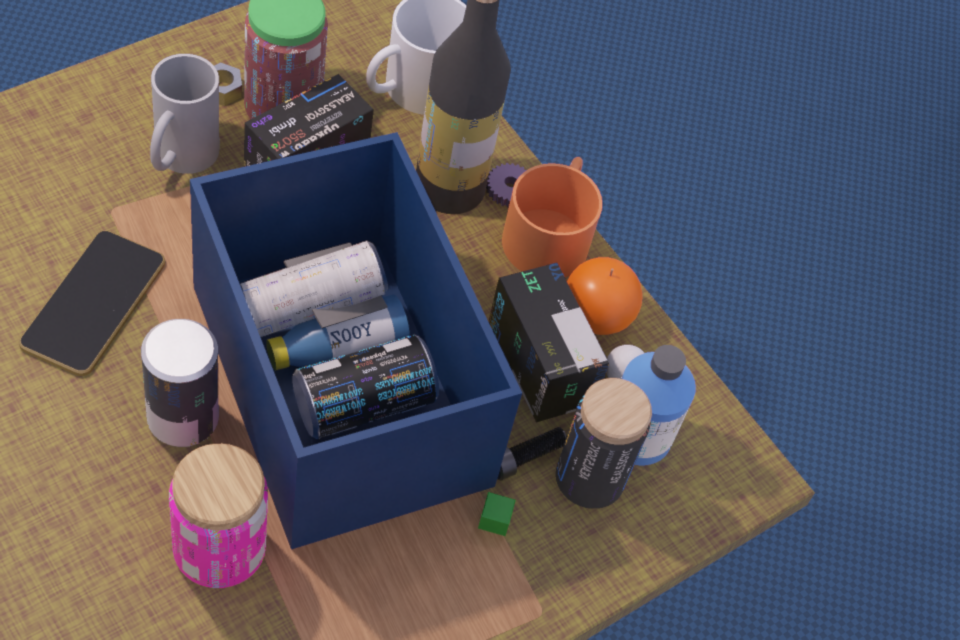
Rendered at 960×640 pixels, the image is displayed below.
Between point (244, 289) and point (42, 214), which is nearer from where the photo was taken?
point (244, 289)

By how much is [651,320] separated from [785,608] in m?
0.931

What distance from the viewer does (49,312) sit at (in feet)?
4.990

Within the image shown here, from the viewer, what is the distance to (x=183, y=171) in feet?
5.390

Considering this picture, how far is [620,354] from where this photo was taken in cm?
154.1

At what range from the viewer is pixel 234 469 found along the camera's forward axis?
1322 mm

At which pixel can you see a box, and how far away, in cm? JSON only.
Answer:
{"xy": [308, 123], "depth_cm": 161.3}

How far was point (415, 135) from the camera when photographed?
67.51 inches

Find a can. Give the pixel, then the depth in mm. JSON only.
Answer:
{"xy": [181, 382], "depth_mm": 1371}

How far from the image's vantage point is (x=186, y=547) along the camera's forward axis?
4.399ft

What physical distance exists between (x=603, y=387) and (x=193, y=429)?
37.3cm

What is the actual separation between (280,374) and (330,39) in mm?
446

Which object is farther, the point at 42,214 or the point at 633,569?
the point at 42,214

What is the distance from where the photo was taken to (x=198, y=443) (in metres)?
1.468

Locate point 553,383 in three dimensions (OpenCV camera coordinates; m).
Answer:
(0.068, 0.059, 1.477)

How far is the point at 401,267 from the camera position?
1.566 metres

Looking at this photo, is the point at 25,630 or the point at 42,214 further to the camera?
the point at 42,214

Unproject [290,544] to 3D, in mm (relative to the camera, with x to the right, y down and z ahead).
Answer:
(-169, 201, 1421)

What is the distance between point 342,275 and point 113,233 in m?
0.264
